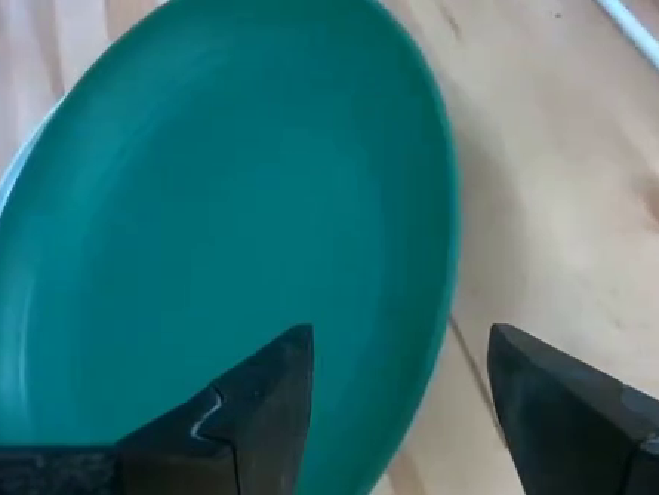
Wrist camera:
In its own frame, the gripper should go toward the dark green plate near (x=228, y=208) by 3 inches to the left and 0 inches up.
Along the tool axis, the dark green plate sits beyond the tool tip by 5 inches.
